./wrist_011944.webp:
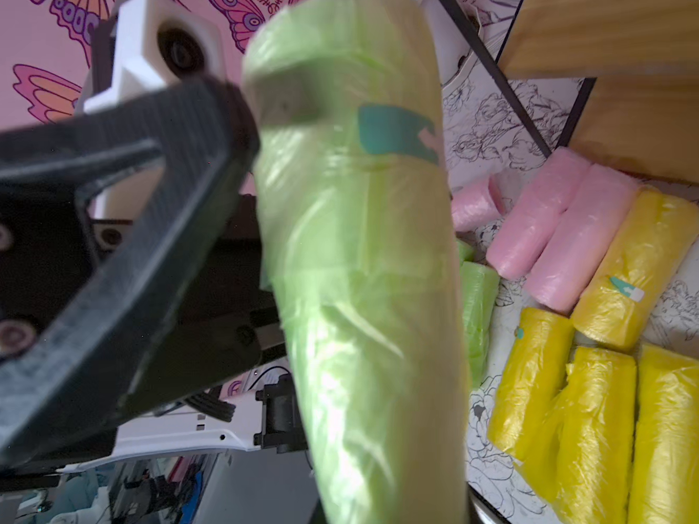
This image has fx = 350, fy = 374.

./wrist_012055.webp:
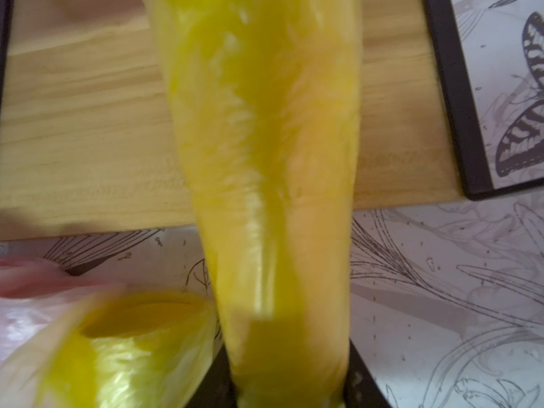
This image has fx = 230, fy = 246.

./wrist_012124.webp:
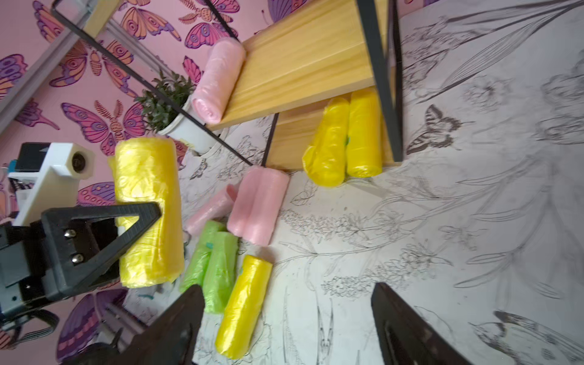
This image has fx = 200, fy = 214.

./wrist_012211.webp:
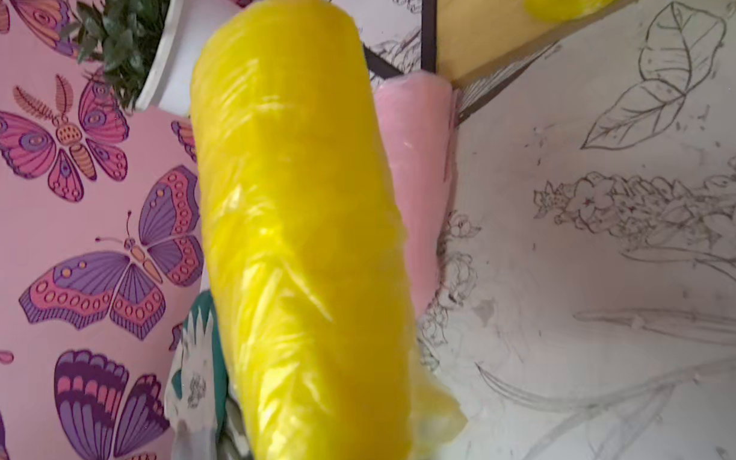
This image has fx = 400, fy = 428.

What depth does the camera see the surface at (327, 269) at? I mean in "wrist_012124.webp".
32.3 cm

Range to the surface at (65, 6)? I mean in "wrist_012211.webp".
57.1 cm

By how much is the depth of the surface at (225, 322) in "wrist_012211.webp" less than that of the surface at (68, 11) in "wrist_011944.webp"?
43.4 cm

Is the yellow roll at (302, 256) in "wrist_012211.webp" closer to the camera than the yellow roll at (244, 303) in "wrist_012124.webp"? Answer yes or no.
Yes

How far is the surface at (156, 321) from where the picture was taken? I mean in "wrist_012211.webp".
58.1 cm

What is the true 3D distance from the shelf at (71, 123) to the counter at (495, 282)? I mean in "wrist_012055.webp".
25.1 cm

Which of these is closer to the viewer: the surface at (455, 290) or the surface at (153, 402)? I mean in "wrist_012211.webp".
The surface at (455, 290)

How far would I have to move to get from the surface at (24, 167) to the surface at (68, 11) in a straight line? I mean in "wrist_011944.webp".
60.4 cm

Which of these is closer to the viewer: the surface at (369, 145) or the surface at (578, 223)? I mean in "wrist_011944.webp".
The surface at (369, 145)

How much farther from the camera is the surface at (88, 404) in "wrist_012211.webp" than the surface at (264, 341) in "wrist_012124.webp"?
17.4 cm

